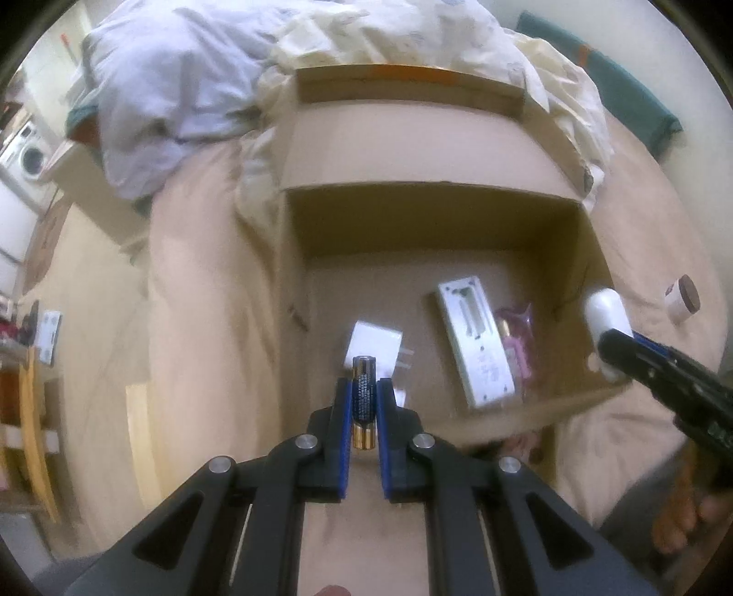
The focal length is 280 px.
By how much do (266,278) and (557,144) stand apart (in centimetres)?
36.1

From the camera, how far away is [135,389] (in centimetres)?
54.0

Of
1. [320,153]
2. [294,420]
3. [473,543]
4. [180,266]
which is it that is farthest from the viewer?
[180,266]

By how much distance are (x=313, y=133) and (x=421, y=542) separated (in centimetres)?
40.2

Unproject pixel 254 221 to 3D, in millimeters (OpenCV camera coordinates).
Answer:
(-119, -99, 283)

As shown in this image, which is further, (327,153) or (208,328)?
(208,328)

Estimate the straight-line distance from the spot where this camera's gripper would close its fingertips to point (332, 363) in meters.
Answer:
0.131

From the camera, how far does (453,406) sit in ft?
0.805

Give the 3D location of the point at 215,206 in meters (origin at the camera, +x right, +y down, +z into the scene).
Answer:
(-0.196, -0.139, 0.318)

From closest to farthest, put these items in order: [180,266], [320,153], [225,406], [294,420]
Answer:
[294,420], [320,153], [225,406], [180,266]

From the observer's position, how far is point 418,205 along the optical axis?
22.0 cm

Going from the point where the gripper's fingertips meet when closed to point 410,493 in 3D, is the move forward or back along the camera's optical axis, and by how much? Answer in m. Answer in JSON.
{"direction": "back", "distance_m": 0.065}

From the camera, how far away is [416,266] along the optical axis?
289mm

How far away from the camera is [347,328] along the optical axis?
26.8 cm

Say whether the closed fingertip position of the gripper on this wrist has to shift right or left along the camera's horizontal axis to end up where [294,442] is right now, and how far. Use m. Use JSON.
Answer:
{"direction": "left", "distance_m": 0.021}

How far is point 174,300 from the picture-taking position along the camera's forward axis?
275 millimetres

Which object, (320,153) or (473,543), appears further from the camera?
(320,153)

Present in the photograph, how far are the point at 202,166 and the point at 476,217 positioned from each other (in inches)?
15.78

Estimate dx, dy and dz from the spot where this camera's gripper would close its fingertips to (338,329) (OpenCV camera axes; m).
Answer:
(-0.024, -0.018, 0.137)

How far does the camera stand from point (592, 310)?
0.126 meters

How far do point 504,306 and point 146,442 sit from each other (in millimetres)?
803

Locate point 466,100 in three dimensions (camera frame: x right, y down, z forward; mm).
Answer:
(130, -267, 267)

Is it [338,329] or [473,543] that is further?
[338,329]

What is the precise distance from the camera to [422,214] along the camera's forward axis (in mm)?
233

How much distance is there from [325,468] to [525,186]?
10.07 inches

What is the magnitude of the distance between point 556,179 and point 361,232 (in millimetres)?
211

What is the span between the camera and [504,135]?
0.800 feet
